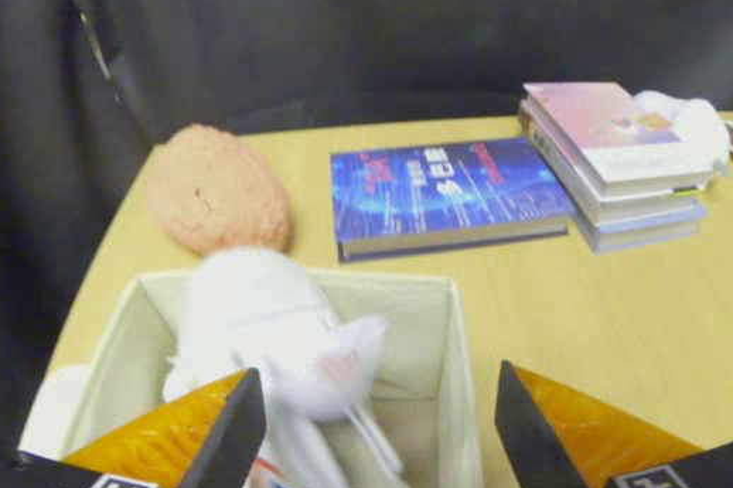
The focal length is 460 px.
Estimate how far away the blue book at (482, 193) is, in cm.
52.0
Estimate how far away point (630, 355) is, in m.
0.368
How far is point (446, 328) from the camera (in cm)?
26.3
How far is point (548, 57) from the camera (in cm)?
74.5
